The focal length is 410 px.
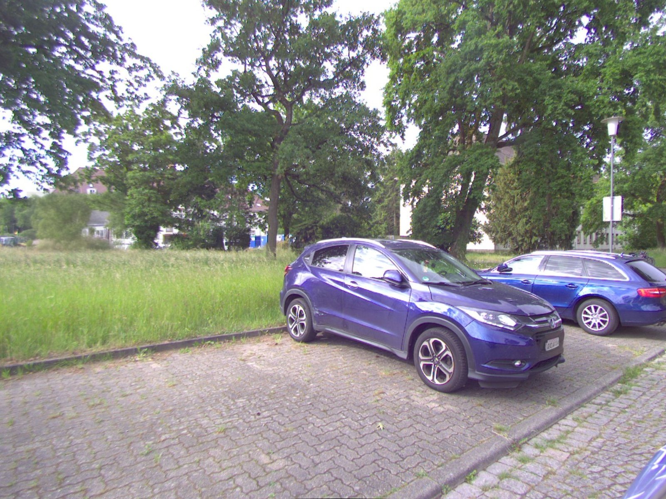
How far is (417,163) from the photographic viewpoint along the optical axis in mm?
34064

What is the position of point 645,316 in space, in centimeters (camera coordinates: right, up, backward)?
(524, -107, -683)

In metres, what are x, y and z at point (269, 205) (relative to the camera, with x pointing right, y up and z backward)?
(-3.63, 2.42, -23.81)

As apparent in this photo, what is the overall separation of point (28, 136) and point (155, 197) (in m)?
21.6

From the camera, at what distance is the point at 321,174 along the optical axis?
28.9 meters

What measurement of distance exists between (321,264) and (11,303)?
4.23 meters

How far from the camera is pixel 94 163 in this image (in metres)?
43.9

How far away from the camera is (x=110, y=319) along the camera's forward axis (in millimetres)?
5986

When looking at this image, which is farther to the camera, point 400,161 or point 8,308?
point 400,161

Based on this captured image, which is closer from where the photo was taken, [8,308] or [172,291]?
[8,308]

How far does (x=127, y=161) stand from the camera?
46941mm

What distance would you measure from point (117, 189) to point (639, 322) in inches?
1987

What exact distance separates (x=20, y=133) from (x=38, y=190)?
3.58m

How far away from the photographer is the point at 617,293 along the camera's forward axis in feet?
23.1

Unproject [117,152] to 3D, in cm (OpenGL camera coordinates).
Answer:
(-2486, 1080, -4810)

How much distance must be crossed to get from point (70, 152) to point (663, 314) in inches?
1050

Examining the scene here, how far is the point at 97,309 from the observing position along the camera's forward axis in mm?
6067

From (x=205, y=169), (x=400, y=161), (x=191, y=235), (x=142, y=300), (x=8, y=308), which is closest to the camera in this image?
(x=8, y=308)

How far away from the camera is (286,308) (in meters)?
6.72

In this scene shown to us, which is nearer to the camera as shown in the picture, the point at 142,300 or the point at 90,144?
the point at 142,300

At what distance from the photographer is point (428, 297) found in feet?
15.0

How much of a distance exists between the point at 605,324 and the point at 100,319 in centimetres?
837

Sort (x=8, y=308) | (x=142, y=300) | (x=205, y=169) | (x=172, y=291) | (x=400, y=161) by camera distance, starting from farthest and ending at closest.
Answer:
1. (x=400, y=161)
2. (x=205, y=169)
3. (x=172, y=291)
4. (x=142, y=300)
5. (x=8, y=308)
